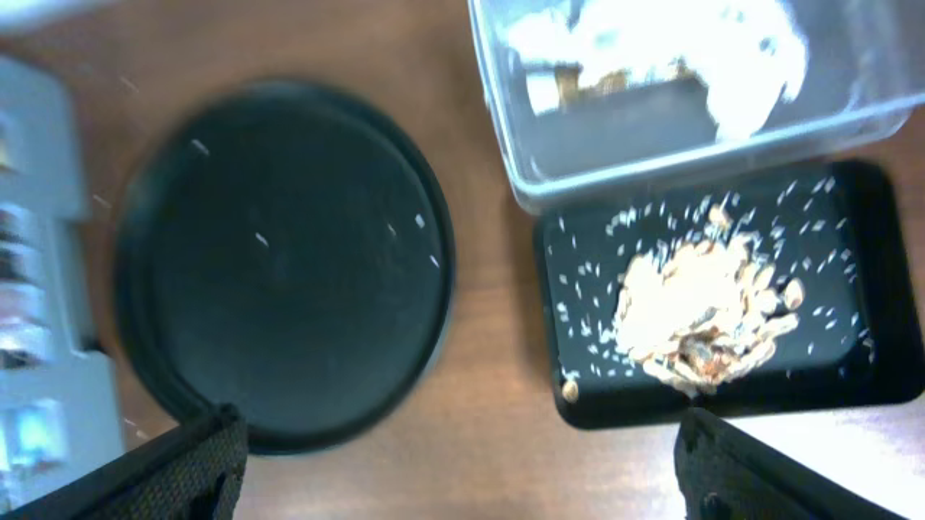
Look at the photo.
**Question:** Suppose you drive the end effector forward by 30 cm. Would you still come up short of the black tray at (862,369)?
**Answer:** Nope

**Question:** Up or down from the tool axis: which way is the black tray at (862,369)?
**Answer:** Down

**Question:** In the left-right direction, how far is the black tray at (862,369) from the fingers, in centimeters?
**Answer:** 32.6 cm right

